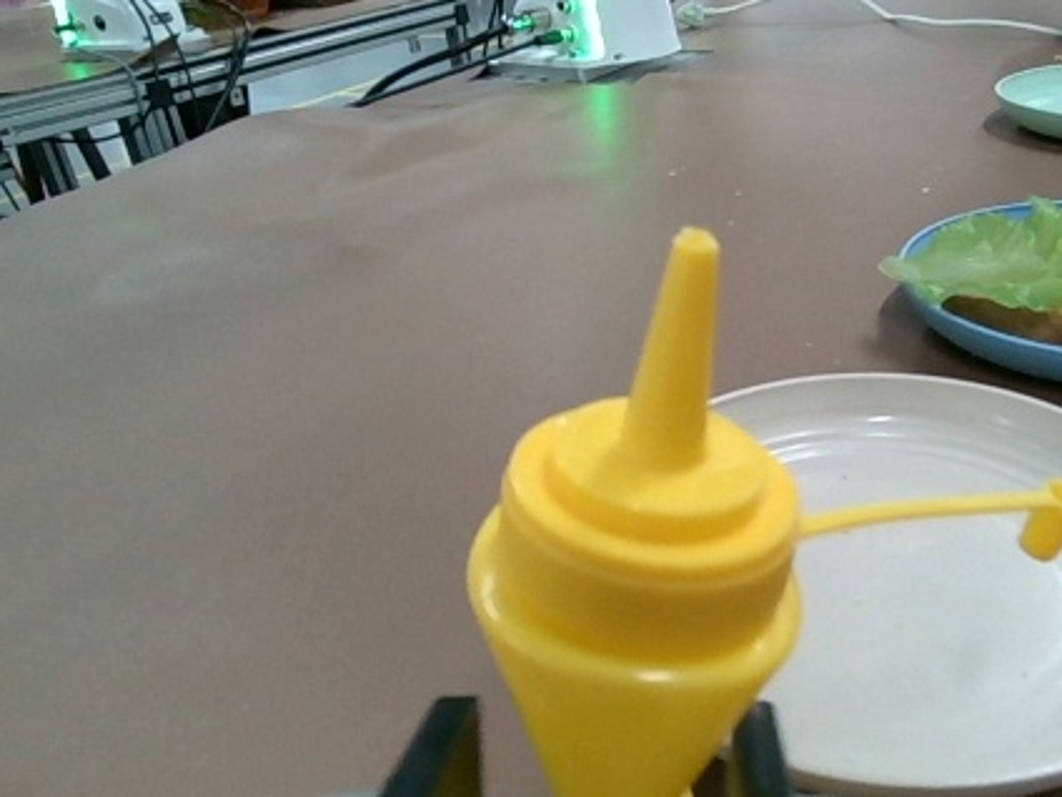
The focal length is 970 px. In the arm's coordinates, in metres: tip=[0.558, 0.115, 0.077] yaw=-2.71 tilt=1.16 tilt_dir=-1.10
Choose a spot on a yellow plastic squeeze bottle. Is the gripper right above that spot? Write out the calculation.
Yellow plastic squeeze bottle: pixel (634, 597)
Spot straight below the gripper: (608, 753)
Gap right in the image: about 0.011 m
Gap up in the image: about -0.026 m (measured parallel to the ground, though from here the point appears above the landing spot)
Image right, in the arm's axes = (cos(yaw), sin(yaw)) = (cos(-2.71), sin(-2.71)) = (-0.908, -0.418)
Image up, in the arm's axes = (-sin(yaw), cos(yaw)) = (0.418, -0.908)
Move = gap right * image right + gap up * image up = 0.011 * (-0.908, -0.418) + (-0.026) * (0.418, -0.908) = (-0.021, 0.019) m
Target = tip + move = (0.558, 0.115) + (-0.021, 0.019) = (0.537, 0.134) m
Distance to move = sqrt((-0.021)^2 + 0.019^2) = 0.028 m
Lined up (within 0.02 m)? 0.028 >= 0.02, so no
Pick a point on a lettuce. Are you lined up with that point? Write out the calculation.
Lettuce: pixel (1035, 259)
Spot straight below the gripper: (608, 753)
Gap right in the image: about 0.177 m
Gap up in the image: about 0.304 m
Image right, in the arm's axes = (cos(yaw), sin(yaw)) = (cos(-2.71), sin(-2.71)) = (-0.908, -0.418)
Image up, in the arm's axes = (-sin(yaw), cos(yaw)) = (0.418, -0.908)
Move = gap right * image right + gap up * image up = 0.177 * (-0.908, -0.418) + 0.304 * (0.418, -0.908) = (-0.034, -0.350) m
Target = tip + move = (0.558, 0.115) + (-0.034, -0.350) = (0.524, -0.235) m
Distance to move = sqrt((-0.034)^2 + (-0.350)^2) = 0.352 m
Lined up (within 0.02 m)? 0.352 >= 0.02, so no
